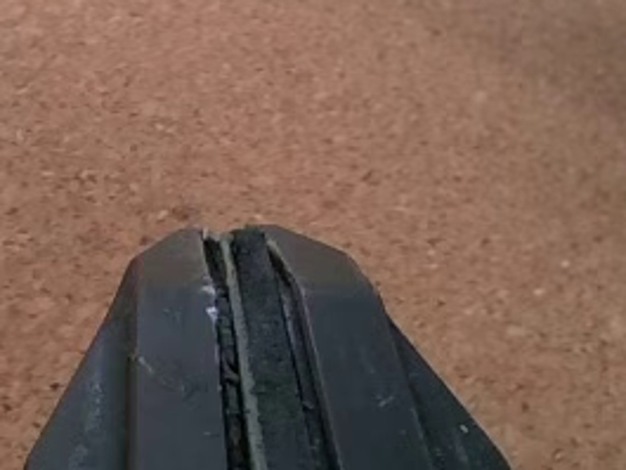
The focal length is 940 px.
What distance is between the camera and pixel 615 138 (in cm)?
24.1

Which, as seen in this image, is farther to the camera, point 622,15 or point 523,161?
point 622,15

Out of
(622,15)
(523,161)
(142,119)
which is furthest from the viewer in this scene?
(622,15)

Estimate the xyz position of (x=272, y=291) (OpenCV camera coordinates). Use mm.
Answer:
(-4, 5, 80)

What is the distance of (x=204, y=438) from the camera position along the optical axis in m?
0.065

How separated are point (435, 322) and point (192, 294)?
10.9cm

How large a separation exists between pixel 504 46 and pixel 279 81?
0.232ft

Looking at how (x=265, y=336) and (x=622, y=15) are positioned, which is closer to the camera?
(x=265, y=336)

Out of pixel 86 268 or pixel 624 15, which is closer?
pixel 86 268

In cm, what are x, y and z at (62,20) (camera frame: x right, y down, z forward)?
(-5.6, -4.8, 20.2)

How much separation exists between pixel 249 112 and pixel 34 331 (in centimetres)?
7.6

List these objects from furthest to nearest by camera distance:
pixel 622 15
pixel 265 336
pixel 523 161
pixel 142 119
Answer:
pixel 622 15
pixel 523 161
pixel 142 119
pixel 265 336

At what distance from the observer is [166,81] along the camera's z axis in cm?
20.0

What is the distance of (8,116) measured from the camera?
17.8cm

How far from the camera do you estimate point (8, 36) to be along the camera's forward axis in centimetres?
19.3

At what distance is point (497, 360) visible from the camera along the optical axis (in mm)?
180

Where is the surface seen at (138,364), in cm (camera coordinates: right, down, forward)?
(-1.3, 1.0, 6.9)

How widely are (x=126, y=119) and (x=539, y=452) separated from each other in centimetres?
9.9

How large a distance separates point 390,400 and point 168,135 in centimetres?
12.9

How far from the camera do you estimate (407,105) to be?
0.223m

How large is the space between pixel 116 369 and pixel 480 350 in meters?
0.117

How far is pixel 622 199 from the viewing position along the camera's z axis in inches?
8.85

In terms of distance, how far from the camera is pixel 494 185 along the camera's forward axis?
213 mm
